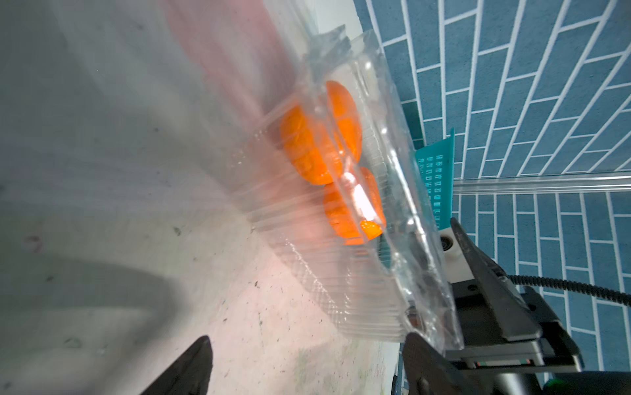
the teal basket at (434, 157) camera depth (millimeters) = 369
side shift to align with the teal basket at (434, 157) (millimeters) = right 212
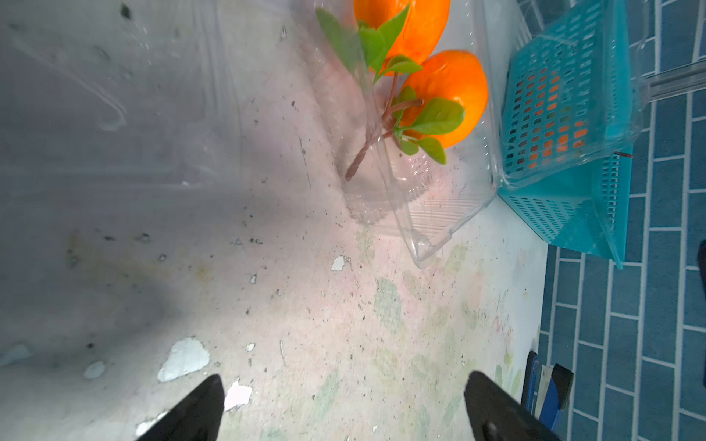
the teal basket at (567, 111) camera depth (millimeters) = 263
side shift to align with the teal basket at (567, 111) (millimeters) = right 237
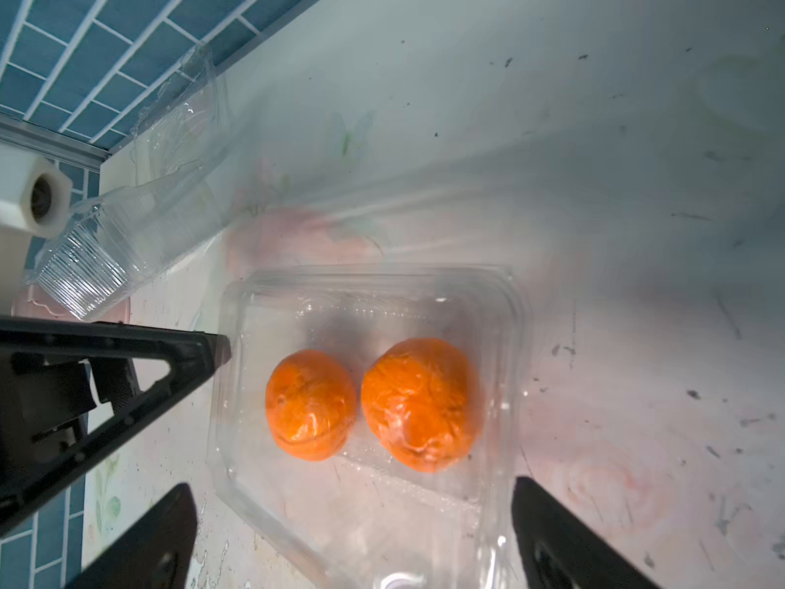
the orange at (309, 391) camera depth (millimeters) = 190
side shift to align with the orange at (309, 391) (millimeters) = left 21
